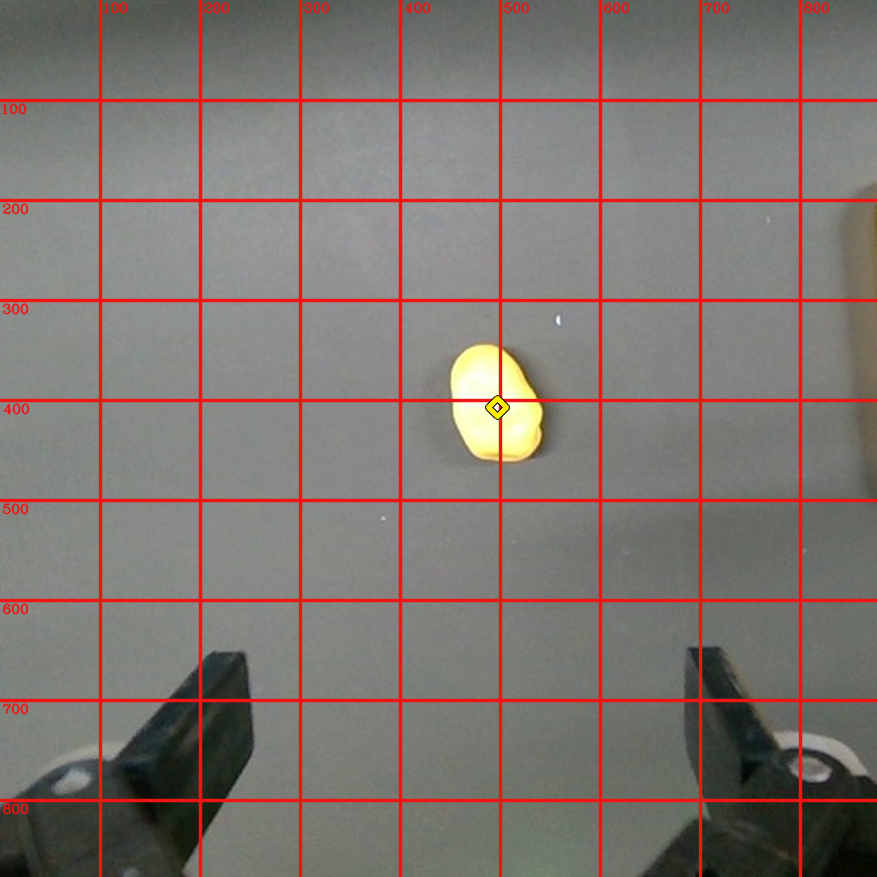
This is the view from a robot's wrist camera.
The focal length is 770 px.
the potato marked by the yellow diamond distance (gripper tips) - 0.42 metres
